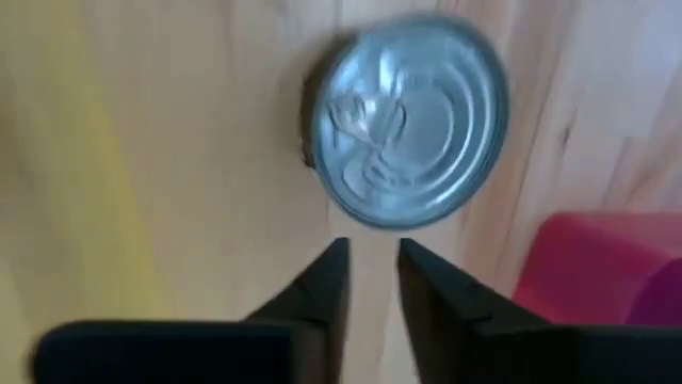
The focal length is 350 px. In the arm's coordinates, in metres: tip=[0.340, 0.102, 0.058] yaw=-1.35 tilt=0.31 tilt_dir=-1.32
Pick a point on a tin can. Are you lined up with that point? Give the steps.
Tin can: pixel (420, 96)
Spot straight below the gripper: (321, 185)
Gap right in the image ≈ 0.031 m
Gap up in the image ≈ 0.044 m
Image right, in the arm's axes = (cos(yaw), sin(yaw)) = (cos(-1.35), sin(-1.35)) = (0.219, -0.976)
Image up, in the arm's axes = (-sin(yaw), cos(yaw)) = (0.976, 0.219)
Move = gap right · image right + gap up · image up = 0.031 · (0.219, -0.976) + 0.044 · (0.976, 0.219) = (0.050, -0.021) m
Goal = tip + move = (0.340, 0.102) + (0.050, -0.021) = (0.390, 0.081) m
Length of the move = √(0.050² + (-0.021)²) = 0.054 m
Lined up (within 0.02 m)? 0.054 ≥ 0.02, so no
